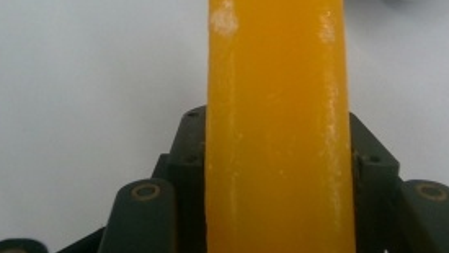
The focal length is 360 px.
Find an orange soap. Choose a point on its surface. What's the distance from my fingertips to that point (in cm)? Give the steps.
Where the fingertips would meet: pixel (264, 134), depth ≈ 11.2 cm
Orange soap: pixel (278, 170), depth ≈ 7.3 cm
Forward = object depth − fingertip depth = 7.3 − 11.2 = -3.9 cm
Right of the fingertips ≈ 0.0 cm
Down from the fingertips ≈ 0.5 cm
Total distance = √(forward² + right² + down²) = √((-3.9)² + 0.0² + 0.5²) = 3.9 cm
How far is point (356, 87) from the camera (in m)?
0.219
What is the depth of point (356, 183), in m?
0.078
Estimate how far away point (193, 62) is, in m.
0.217
